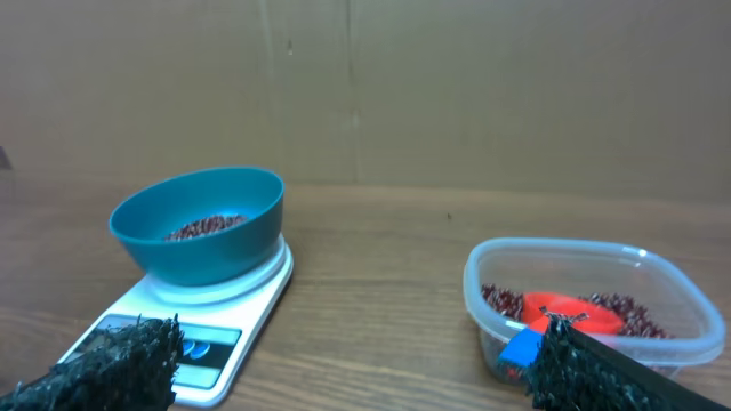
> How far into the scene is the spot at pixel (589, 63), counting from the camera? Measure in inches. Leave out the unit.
19.5
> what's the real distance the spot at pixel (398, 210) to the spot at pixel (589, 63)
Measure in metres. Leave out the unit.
0.328
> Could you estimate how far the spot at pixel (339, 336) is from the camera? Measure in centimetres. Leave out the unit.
33.6
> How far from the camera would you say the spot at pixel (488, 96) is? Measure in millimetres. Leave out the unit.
544
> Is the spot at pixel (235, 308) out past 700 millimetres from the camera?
No
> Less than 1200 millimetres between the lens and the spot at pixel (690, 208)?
Yes
